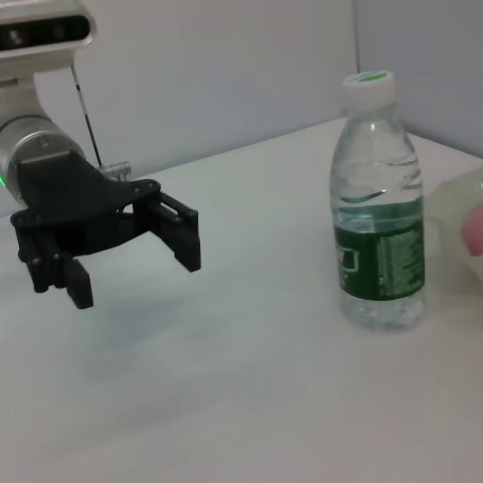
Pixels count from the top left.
Query: What's the end-to-end length of the bottle at (x=377, y=211)?
Result: That's around 17.9 centimeters.
